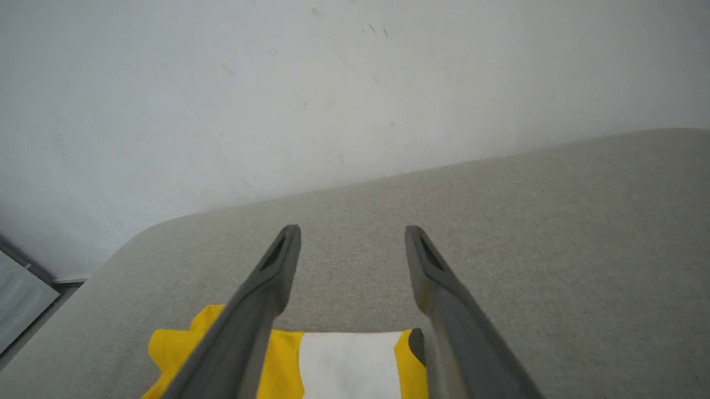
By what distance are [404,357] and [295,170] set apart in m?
0.500

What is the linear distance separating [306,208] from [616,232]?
37.4 cm

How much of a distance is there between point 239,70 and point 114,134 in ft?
1.279

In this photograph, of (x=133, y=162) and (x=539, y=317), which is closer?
(x=539, y=317)

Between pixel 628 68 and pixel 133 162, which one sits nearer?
pixel 628 68

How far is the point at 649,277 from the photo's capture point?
0.191 metres

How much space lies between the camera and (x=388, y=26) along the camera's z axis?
429 mm

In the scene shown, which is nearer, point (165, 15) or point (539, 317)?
point (539, 317)

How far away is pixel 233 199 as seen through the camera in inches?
27.22

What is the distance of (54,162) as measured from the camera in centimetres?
72.5

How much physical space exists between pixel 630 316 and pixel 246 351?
9.53 inches

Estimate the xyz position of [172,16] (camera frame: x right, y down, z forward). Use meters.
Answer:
(-0.326, -0.361, 0.468)

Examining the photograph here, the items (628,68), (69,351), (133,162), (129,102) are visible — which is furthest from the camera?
(133,162)

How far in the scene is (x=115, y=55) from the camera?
0.522 meters

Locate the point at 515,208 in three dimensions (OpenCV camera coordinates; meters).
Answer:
(0.168, -0.013, 0.285)

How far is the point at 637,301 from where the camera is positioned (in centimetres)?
18.2

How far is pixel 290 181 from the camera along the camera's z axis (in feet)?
2.075

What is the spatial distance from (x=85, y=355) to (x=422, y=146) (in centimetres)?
60.0

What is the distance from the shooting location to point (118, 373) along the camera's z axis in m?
0.280

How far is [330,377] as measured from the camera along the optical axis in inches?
7.75

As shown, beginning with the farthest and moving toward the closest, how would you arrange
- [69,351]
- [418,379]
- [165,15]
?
[165,15], [69,351], [418,379]

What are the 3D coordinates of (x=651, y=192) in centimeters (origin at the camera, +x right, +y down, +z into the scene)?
(28.2, -2.7, 24.9)

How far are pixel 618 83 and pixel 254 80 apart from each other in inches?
24.37
